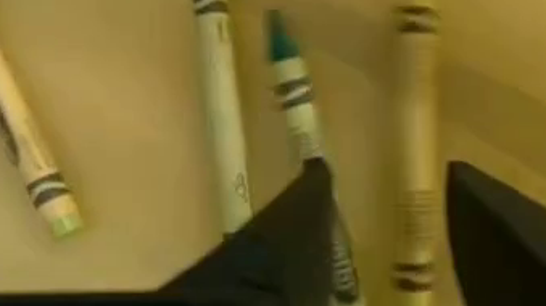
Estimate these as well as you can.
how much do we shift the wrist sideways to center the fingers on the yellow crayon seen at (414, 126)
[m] 0.006 m right
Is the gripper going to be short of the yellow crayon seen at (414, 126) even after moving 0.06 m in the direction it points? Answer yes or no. no
